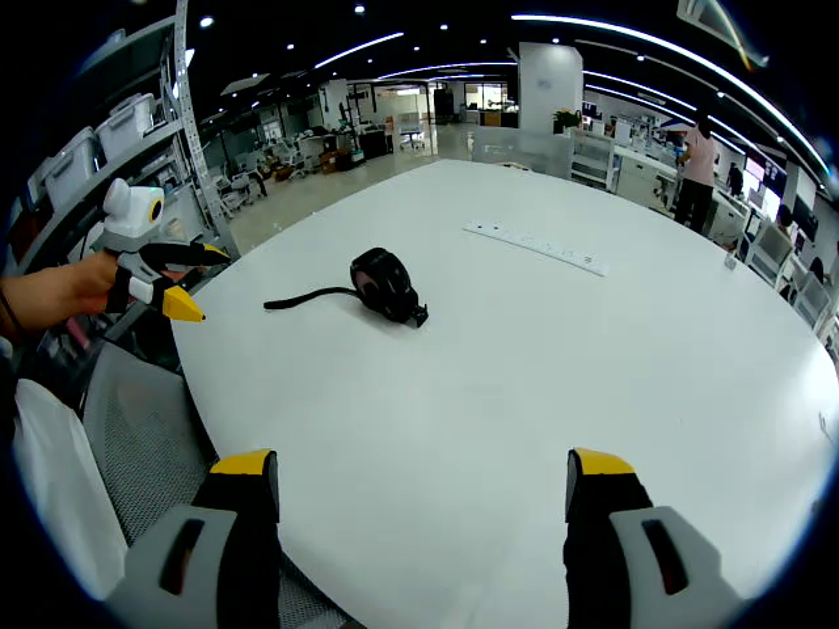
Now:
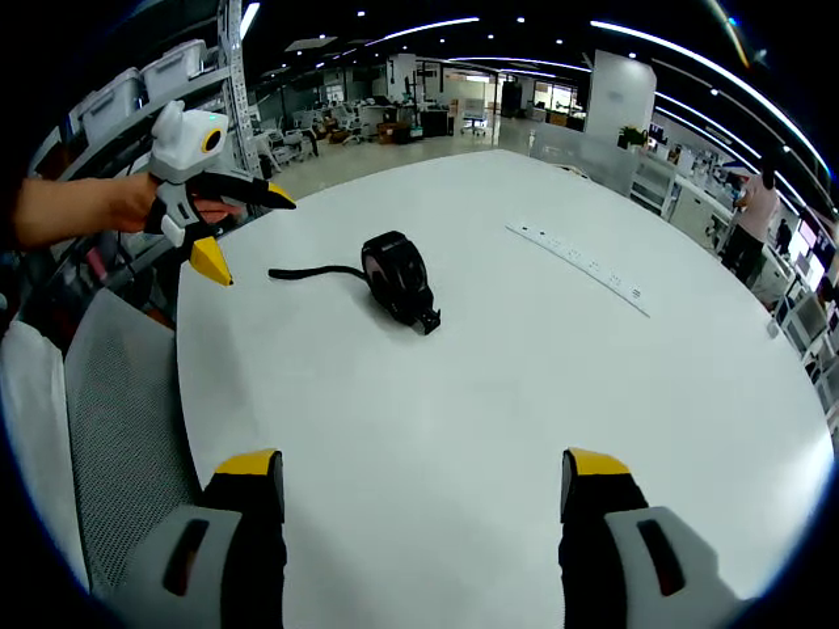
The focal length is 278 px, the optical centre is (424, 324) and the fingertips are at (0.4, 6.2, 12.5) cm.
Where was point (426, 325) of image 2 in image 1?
[417, 319]
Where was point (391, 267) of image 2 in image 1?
[380, 277]
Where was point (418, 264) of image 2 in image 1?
[402, 270]
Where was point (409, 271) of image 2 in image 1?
[396, 277]
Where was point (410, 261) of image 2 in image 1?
[396, 268]
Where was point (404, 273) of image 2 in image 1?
[392, 279]
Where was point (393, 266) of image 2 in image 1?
[382, 275]
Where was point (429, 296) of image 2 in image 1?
[414, 296]
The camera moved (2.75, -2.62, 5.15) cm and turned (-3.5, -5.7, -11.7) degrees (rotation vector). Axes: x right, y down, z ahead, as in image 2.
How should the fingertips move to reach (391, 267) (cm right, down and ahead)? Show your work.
Match in image 1: (380, 277)
Lens distortion: small
Corrected for the turn = (380, 277) rotated by (3.5, 5.7, 11.7) degrees = (420, 255)
Shift in x = 420 - 391 = 29 px
Pixels from centre = 420 - 424 = -4 px
Depth = (focal length * move right - pixels from centre * move ahead) / shift = (278 * 2.75 - (-4) * 5.15) / 29 = (764.5 - (-20.6)) / 29 = 785.1 / 29 = 27.1 cm
Right of the camera = (x - centre x) * depth / focal length = (391 - 424) * 27.1 / 278 = -3.2 cm
Down from the camera = (y - centre y) * depth / focal length = (267 - 324) * 27.1 / 278 = -5.6 cm
From the fingertips = (right, down, depth) - fingertips = (-3.2, -5.6, 27.1) - (0.4, 6.2, 12.5) = (-3.6, -11.8, 14.6) cm
Is that point where the fingertips would close? no
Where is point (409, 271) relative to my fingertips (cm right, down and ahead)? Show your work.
Match in image 1: (396, 277)
Lens distortion: small
Corrected for the turn = (396, 277) rotated by (3.5, 5.7, 11.7) degrees = (435, 258)
Shift in x = 435 - 409 = 26 px
Pixels from centre = 435 - 424 = 11 px
Depth = (focal length * move right - pixels from centre * move ahead) / shift = (278 * 2.75 - 11 * 5.15) / 26 = (764.5 - 56.65) / 26 = 707.85 / 26 = 27.2 cm
Right of the camera = (x - centre x) * depth / focal length = (409 - 424) * 27.2 / 278 = -1.5 cm
Down from the camera = (y - centre y) * depth / focal length = (271 - 324) * 27.2 / 278 = -5.2 cm
From the fingertips = (right, down, depth) - fingertips = (-1.5, -5.2, 27.2) - (0.4, 6.2, 12.5) = (-1.9, -11.4, 14.7) cm
Is that point where the fingertips would close? no
